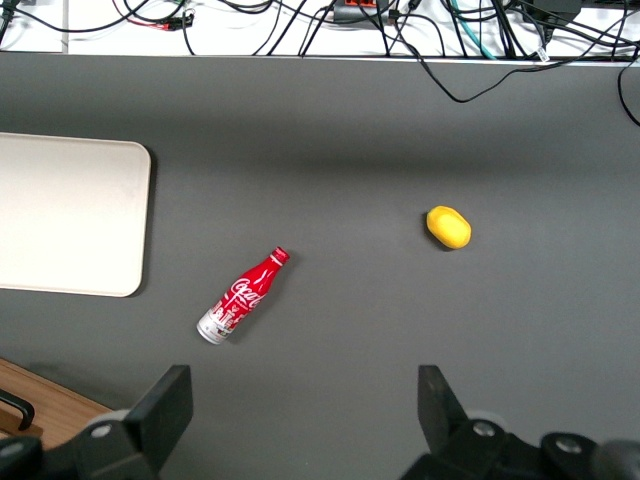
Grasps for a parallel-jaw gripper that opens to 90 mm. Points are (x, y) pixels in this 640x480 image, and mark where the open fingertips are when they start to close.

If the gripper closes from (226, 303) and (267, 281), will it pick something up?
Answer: No

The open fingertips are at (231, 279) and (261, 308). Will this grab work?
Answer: Yes

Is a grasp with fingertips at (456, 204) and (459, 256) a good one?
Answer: Yes

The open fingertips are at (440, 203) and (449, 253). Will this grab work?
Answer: Yes

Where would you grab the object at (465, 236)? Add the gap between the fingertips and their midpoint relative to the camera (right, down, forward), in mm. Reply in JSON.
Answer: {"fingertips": [[432, 242], [461, 213]], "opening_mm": 72, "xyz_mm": [210, -22, 663]}

